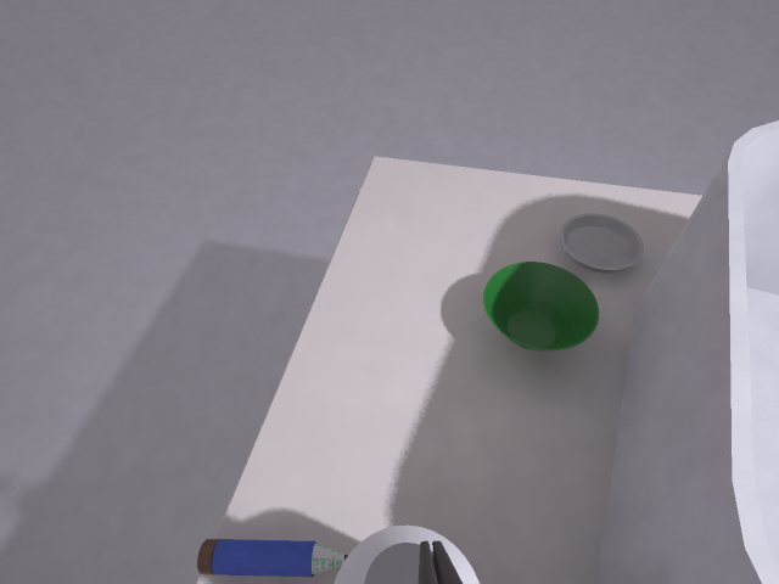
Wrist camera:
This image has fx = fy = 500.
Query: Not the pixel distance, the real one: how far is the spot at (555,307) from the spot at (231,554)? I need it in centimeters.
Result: 28.0 cm
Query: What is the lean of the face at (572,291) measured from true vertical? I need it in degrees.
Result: 33 deg
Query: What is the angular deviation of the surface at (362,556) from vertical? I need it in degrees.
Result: 35 deg
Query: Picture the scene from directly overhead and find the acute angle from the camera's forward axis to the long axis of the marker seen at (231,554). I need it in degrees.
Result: 87 deg
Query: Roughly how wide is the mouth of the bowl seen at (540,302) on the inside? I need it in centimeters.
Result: 8.0 cm
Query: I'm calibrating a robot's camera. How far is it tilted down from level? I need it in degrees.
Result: 50 deg
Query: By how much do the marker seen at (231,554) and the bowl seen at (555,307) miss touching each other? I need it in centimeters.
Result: 16.8 cm
